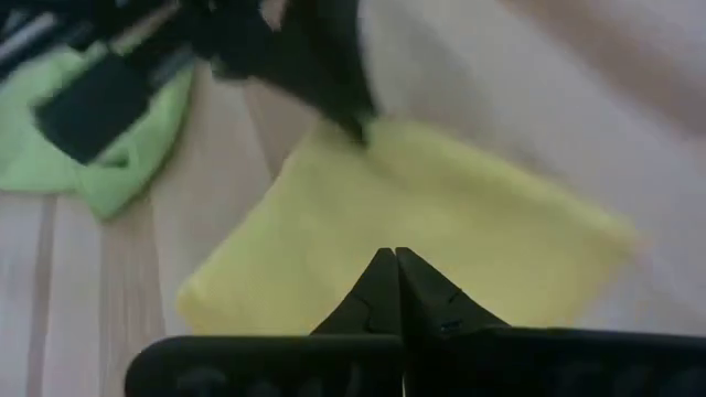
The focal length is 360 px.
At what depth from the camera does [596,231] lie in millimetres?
146

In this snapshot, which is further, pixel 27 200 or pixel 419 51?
pixel 27 200

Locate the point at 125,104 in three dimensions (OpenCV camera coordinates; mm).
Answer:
(-77, -32, 119)

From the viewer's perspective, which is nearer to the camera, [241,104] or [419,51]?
[419,51]

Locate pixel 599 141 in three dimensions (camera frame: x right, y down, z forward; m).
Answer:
(0.112, -0.027, 0.161)

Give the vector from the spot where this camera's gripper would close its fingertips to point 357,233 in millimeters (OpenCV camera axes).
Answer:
(-8, -2, 73)

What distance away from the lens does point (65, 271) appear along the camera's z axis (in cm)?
24.6

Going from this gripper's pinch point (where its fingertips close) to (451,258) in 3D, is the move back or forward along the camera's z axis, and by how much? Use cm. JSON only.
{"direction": "forward", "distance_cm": 5.2}

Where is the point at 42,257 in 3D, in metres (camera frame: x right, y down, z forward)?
(-0.230, 0.042, 0.261)

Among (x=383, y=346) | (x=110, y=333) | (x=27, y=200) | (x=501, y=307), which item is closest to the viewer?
(x=383, y=346)

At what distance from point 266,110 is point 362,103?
0.322ft

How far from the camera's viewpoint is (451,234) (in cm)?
16.5

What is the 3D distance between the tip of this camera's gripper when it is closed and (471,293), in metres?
0.062

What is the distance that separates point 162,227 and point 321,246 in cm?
11.7

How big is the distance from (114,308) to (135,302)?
16mm

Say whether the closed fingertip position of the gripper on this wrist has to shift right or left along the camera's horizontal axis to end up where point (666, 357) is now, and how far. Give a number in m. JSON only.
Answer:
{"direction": "right", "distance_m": 0.020}

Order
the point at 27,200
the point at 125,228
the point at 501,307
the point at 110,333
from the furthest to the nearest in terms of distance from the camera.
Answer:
the point at 27,200 > the point at 125,228 > the point at 110,333 > the point at 501,307

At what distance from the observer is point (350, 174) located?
0.196 m

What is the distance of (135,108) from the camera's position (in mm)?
122

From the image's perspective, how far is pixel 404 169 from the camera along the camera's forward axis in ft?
0.610

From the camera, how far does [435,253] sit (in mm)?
164

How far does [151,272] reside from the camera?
0.718 feet

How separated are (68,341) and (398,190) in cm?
22.2

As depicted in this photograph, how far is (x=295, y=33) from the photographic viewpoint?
0.143m

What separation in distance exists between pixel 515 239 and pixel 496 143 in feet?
0.168

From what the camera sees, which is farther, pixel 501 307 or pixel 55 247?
pixel 55 247

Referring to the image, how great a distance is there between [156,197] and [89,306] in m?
0.078
